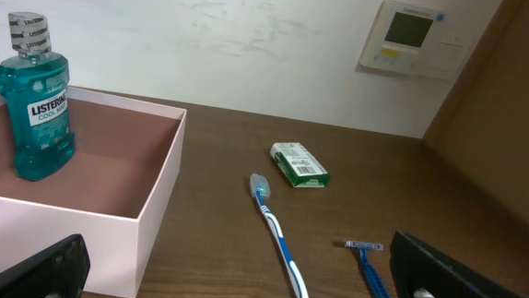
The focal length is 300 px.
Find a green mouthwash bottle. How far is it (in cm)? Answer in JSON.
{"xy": [32, 73], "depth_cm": 28.4}
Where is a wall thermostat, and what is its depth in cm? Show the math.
Position in the image: (411, 49)
Edge pixels: (408, 74), (422, 7)
Size in the image = sqrt((422 - 408)^2 + (74 - 7)^2) = 68 px
True size ≈ 12.9 cm
Distance from the camera = focal length * true size / size in the image = 300 * 12.9 / 68 = 56.9 cm
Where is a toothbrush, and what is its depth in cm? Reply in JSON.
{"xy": [259, 184], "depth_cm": 39.5}
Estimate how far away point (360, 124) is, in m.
0.683
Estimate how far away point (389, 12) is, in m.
0.557
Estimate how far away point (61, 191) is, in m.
0.332
